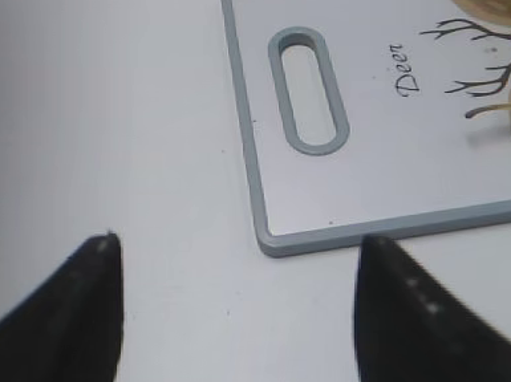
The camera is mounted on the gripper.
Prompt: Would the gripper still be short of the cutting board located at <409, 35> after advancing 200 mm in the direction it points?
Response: Yes.

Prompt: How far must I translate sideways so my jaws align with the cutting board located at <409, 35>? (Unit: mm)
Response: Right by 122 mm.

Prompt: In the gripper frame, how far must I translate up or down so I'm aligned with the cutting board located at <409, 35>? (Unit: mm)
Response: Down by 40 mm.

